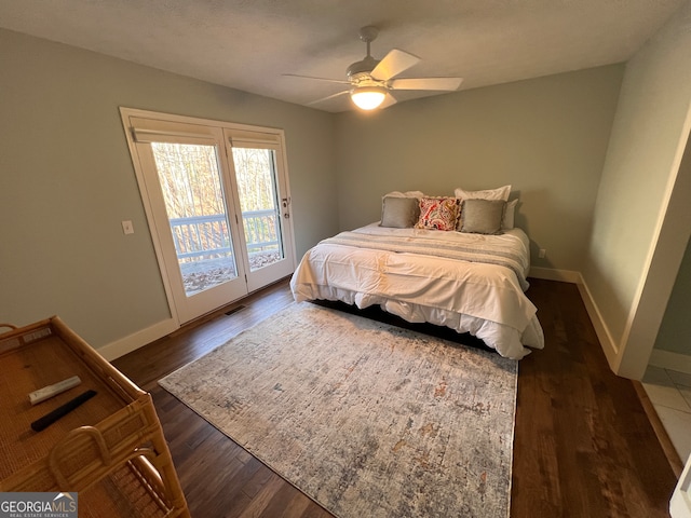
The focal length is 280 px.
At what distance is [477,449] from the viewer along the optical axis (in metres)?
1.39

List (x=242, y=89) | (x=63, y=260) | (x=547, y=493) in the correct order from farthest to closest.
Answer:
1. (x=242, y=89)
2. (x=63, y=260)
3. (x=547, y=493)

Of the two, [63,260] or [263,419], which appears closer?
[263,419]

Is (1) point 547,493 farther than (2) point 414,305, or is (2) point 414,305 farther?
(2) point 414,305

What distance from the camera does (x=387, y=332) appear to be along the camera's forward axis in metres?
2.41

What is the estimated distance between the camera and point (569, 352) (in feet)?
6.86

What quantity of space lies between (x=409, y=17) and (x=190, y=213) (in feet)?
7.89

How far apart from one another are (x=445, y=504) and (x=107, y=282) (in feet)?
8.69

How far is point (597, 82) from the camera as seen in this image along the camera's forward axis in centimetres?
276

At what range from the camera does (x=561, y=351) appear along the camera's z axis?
6.91 ft

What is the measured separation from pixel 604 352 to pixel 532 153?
2249 millimetres

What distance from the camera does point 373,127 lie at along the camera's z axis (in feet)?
13.4

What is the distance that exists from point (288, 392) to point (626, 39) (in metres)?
3.63

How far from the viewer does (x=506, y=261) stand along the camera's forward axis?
216cm

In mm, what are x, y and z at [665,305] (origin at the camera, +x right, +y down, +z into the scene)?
(1926, 283, 1657)

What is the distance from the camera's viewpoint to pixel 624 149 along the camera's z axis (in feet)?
7.73

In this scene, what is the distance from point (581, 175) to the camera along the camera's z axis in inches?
119

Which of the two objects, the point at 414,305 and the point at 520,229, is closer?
the point at 414,305

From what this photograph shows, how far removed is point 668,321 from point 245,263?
360cm

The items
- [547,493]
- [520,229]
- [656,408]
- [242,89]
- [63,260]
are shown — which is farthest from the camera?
[520,229]

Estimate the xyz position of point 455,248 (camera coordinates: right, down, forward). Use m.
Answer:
(0.99, -0.09, 2.48)

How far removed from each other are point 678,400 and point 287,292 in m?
3.21

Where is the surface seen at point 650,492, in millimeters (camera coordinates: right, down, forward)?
(1313, 1006, 1186)
